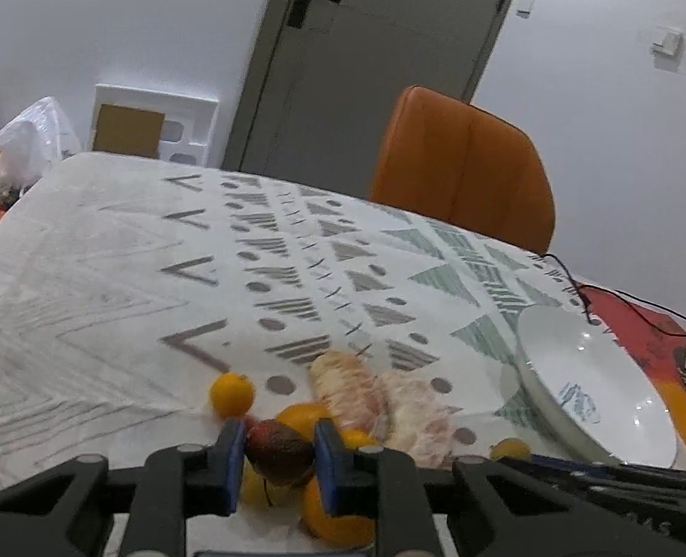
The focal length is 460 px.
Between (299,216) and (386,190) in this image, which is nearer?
(299,216)

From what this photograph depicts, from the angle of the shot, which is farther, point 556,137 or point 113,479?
point 556,137

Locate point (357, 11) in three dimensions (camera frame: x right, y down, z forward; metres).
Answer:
(0.081, -0.976, 1.476)

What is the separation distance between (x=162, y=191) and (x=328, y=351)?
250 mm

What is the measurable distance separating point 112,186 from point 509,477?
1.396ft

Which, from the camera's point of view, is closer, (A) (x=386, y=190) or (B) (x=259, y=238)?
(B) (x=259, y=238)

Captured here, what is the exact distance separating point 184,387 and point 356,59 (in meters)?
1.61

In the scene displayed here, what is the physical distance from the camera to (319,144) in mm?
1736

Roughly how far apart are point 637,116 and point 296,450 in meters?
1.32

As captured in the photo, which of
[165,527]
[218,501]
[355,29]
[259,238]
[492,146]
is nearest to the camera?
[165,527]

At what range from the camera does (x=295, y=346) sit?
29.6 centimetres

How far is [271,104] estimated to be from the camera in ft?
5.26

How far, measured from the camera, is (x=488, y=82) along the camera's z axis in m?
1.68

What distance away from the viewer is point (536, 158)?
930mm

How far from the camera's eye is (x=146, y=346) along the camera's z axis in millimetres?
250

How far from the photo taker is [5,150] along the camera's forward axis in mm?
1205

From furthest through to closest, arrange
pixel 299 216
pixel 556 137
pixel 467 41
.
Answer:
1. pixel 467 41
2. pixel 556 137
3. pixel 299 216

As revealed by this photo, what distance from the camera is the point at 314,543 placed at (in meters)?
0.19

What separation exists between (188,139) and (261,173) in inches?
12.51

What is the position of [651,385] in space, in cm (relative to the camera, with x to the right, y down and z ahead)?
(32.8, 10.1, 39.4)

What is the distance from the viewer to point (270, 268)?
371 mm

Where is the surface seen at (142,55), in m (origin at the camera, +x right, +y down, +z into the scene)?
(-0.671, -0.809, 1.374)

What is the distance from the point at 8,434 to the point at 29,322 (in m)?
0.08
